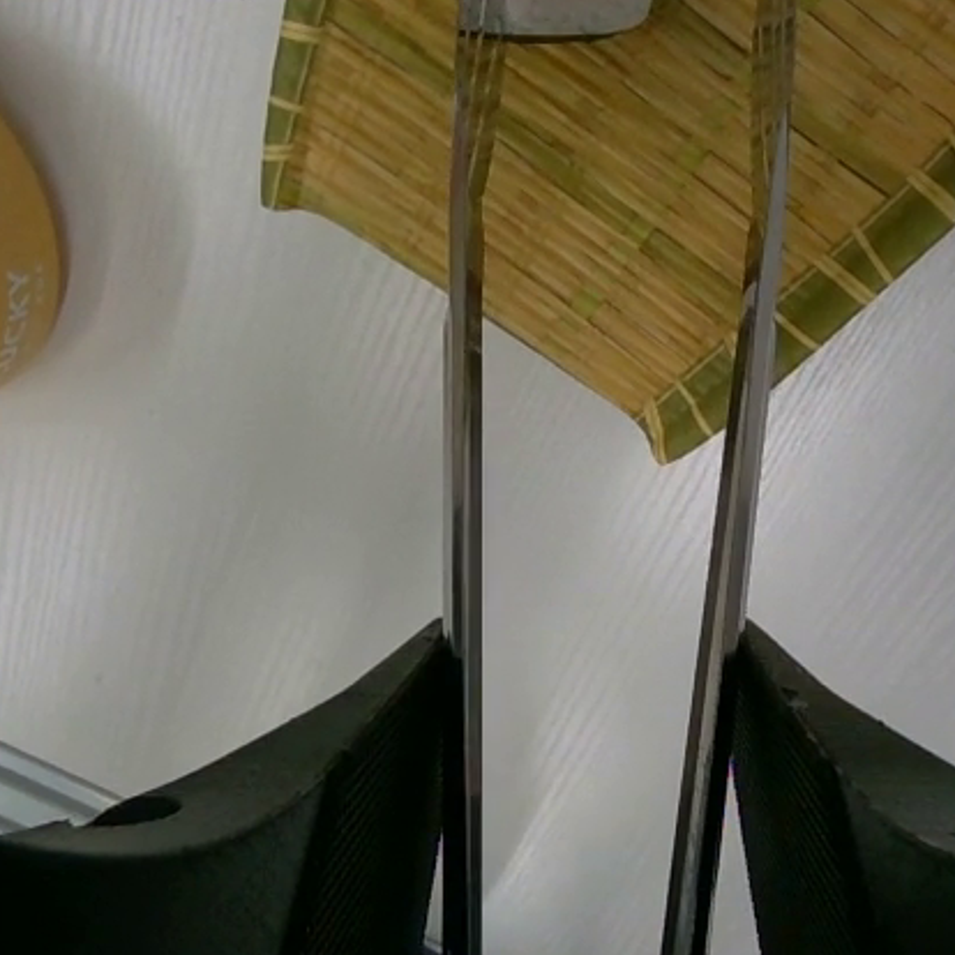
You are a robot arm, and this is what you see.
Along the approach vector, what's the offset from the TCP to the woven tray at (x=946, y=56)? Give it in inches. Return JSON.
Answer:
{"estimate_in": 4.8}
Is the woven tray on the gripper's right or left side? Return JSON.
Answer:
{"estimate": "right"}
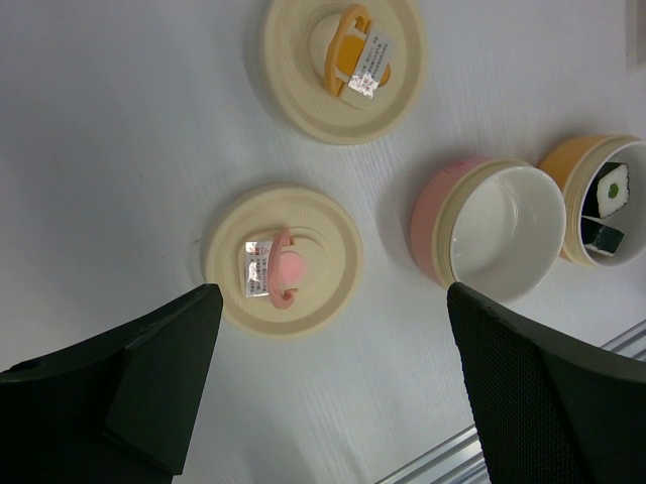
Along the approach vector, what's the offset from the TCP to the sushi roll at (x=602, y=239)? Give it in inches. Return JSON.
Answer:
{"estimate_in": 5.3}
Is the sushi roll at (x=602, y=239) on the gripper's right or left side? Return JSON.
Answer:
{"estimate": "right"}
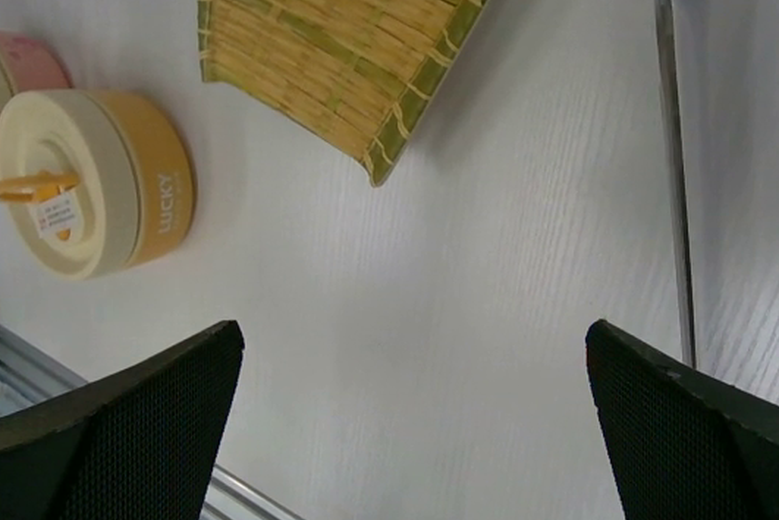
Along the approach vector, what's the offset from the TCP to the woven bamboo tray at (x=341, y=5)? Give it in inches. Return JSON.
Answer:
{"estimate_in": 7.1}
Is the woven bamboo tray on the gripper's right or left side? Return JSON.
Answer:
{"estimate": "left"}
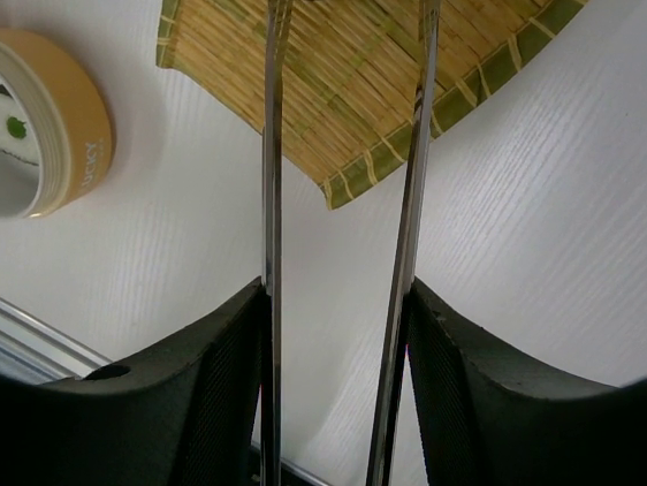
Along the approach vector, what's the offset from the TCP to the sushi roll? Give it in inches. Return JSON.
Answer:
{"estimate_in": 5.5}
Is the sushi roll on the gripper's right or left side? Return JSON.
Answer:
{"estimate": "left"}
